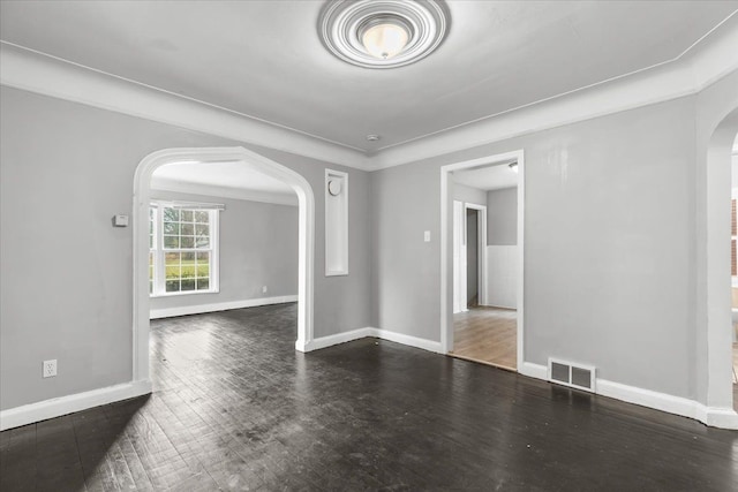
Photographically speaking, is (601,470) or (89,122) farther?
(89,122)

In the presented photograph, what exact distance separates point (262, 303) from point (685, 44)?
7778mm

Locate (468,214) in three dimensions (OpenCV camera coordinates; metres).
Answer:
(2.32, -0.72, 8.19)

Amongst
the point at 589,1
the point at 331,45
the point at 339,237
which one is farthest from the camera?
the point at 339,237

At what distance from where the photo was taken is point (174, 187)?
6707 millimetres

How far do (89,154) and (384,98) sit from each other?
2.48 m

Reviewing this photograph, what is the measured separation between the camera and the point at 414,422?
2.57 meters

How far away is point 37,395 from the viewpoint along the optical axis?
2602 millimetres

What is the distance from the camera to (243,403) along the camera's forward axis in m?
2.89

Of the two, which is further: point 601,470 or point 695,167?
point 695,167

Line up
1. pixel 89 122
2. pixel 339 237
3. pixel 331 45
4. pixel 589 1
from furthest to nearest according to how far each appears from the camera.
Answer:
pixel 339 237 → pixel 89 122 → pixel 331 45 → pixel 589 1

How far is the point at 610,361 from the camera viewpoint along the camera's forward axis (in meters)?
3.00

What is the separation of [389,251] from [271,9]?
335 cm

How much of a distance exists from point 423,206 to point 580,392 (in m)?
2.55

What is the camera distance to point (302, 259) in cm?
443

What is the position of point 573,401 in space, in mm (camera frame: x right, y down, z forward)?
(1691, 1286, 2908)

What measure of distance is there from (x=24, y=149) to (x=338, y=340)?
3572 mm

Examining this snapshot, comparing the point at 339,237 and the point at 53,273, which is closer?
the point at 53,273

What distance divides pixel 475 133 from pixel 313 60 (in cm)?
209

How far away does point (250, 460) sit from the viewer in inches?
83.0

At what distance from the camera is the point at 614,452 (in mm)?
2184

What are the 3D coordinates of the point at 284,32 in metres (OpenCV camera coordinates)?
(-0.53, -1.34, 2.22)

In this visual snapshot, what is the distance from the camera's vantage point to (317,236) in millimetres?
4500
